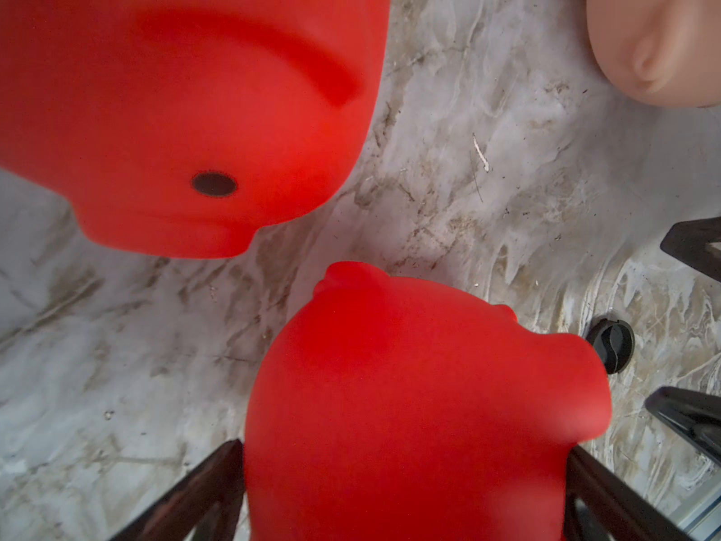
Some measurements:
Lining up the fingers on the red piggy bank near (420,412) means moving them 5 millimetres right and 28 millimetres up.
The camera sees the red piggy bank near (420,412) at a depth of 74 millimetres.
